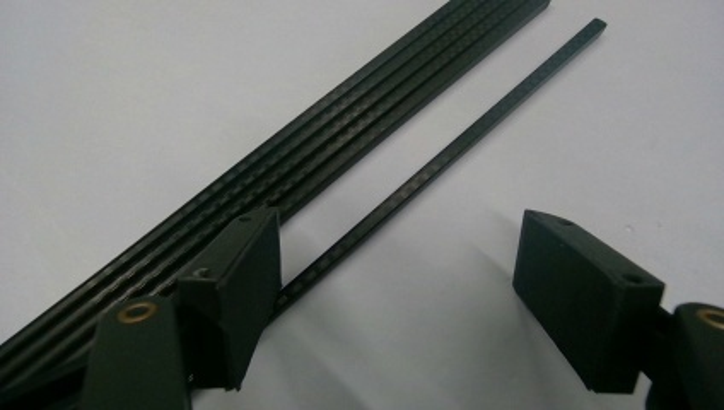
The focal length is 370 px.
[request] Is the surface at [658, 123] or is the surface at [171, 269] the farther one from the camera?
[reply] surface at [658, 123]
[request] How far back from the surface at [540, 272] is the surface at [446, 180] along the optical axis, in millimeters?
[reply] 44
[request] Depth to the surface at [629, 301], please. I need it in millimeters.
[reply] 60
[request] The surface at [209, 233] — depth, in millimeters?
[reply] 112
